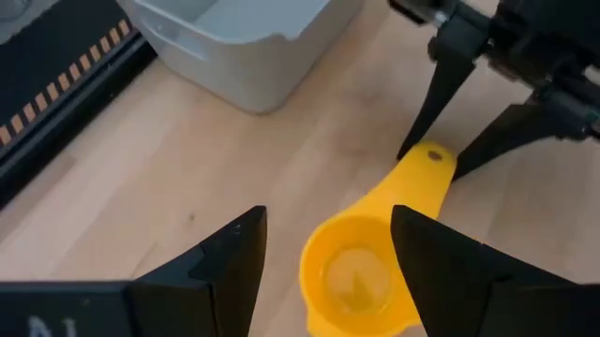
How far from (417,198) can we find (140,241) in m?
0.18

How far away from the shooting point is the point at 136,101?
0.816ft

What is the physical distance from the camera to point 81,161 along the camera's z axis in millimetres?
228

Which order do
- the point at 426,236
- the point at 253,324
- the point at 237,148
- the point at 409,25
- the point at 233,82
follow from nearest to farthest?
the point at 426,236 < the point at 253,324 < the point at 233,82 < the point at 237,148 < the point at 409,25

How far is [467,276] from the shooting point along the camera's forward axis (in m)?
0.07

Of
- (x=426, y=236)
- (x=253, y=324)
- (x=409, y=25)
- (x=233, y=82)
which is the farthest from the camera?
(x=409, y=25)

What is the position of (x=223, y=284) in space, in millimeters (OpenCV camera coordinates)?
(-17, 24, 65)

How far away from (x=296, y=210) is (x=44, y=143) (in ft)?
0.63

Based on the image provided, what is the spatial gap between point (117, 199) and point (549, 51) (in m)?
0.27

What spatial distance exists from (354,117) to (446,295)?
0.575ft

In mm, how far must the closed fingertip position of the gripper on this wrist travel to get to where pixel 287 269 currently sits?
93

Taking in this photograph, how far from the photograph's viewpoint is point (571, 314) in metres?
0.04

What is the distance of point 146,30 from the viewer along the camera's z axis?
0.21 meters

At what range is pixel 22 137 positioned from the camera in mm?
218

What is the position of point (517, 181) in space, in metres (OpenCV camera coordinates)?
(0.148, 0.007, 0.207)

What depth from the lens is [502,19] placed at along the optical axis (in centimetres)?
15.4

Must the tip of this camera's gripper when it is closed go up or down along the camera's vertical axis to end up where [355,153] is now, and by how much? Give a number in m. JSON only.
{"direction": "up", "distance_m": 0.032}

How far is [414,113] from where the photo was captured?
0.764 ft

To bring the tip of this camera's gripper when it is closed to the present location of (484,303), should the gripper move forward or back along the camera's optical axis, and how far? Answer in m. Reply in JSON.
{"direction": "back", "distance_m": 0.049}

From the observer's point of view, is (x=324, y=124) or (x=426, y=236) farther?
(x=324, y=124)

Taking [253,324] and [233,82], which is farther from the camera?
[233,82]

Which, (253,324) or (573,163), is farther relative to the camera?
(573,163)

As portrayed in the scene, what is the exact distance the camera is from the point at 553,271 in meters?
0.18

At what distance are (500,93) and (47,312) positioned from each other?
28.5 centimetres

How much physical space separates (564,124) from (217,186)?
204mm

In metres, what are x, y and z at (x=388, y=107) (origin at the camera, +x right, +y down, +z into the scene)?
(0.067, -0.050, 0.236)

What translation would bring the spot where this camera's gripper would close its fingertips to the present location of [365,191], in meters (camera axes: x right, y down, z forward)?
(0.033, -0.005, 0.099)
